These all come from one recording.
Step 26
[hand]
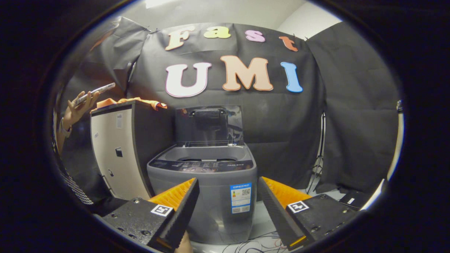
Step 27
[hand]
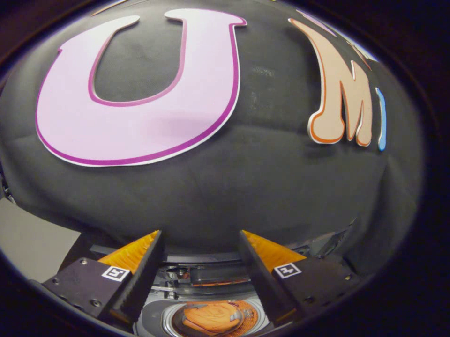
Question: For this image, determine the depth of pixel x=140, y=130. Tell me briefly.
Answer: In camera coordinates, pixel x=140, y=130 has a depth of 12.4 centimeters.

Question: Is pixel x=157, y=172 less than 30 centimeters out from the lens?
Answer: yes

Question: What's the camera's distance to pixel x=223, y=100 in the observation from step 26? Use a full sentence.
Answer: The depth of pixel x=223, y=100 in the observation from step 26 is 69.4 centimeters.

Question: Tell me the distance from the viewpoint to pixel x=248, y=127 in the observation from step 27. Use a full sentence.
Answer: Relative to the camera, pixel x=248, y=127 in the observation from step 27 sits at a depth of 15.8 centimeters.

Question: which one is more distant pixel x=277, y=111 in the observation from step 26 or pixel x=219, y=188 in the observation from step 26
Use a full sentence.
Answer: Of the two, pixel x=277, y=111 in the observation from step 26 and pixel x=219, y=188 in the observation from step 26, the farther is pixel x=277, y=111 in the observation from step 26.

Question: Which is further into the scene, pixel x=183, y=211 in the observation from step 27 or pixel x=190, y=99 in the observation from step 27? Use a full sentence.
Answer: Between pixel x=183, y=211 in the observation from step 27 and pixel x=190, y=99 in the observation from step 27, the greater distance from the camera belongs to pixel x=183, y=211 in the observation from step 27.

